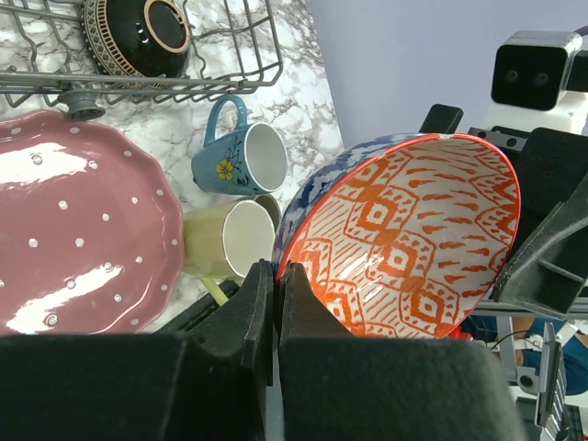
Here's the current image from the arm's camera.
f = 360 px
**Question:** Which is further into the scene, the spot at pixel (202, 82) or the spot at pixel (401, 306)?
**Answer:** the spot at pixel (202, 82)

**Question:** What distance separates the spot at pixel (403, 350) from the camera?
**Answer:** 1.3in

**Question:** From the camera, how far is the spot at pixel (529, 74)?
**Answer:** 8.9in

